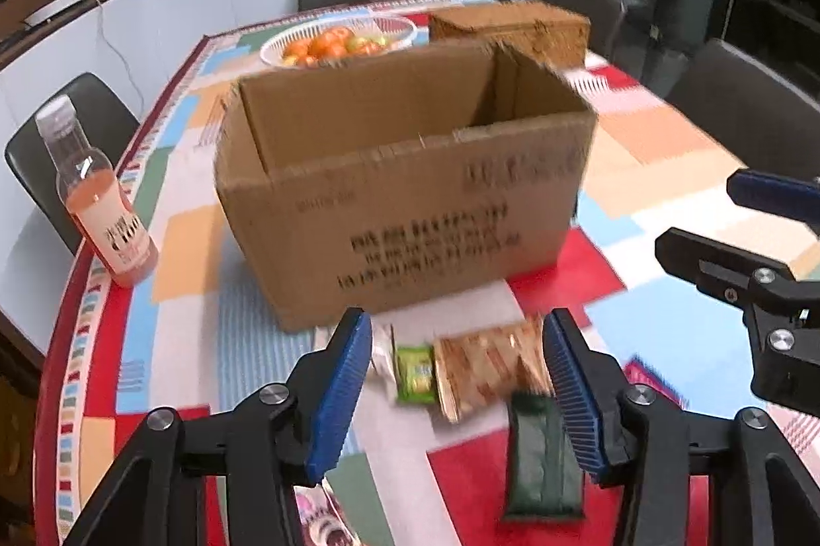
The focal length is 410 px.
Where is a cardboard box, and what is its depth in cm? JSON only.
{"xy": [389, 180], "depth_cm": 21.7}
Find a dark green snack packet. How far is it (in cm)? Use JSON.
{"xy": [544, 476], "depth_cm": 20.2}
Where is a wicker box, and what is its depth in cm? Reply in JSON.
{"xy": [551, 34], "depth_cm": 61.0}
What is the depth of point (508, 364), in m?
0.237
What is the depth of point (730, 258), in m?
0.108
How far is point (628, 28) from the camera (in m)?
1.738
